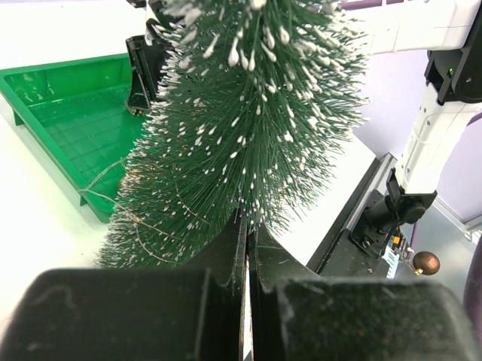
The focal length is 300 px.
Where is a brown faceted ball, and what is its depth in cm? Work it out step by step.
Position in the image: (425, 261)
Opposite edges: (426, 251), (426, 274)
Size in pixels = 274 − 251 = 23 px
True size ≈ 4.7 cm
Depth = focal length × true size / size in pixels = 300 × 4.7 / 23 = 61.3 cm
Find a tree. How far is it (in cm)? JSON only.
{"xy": [248, 125], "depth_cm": 11.1}
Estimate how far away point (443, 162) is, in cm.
46.0
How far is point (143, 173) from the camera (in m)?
0.149
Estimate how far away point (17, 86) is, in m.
0.396
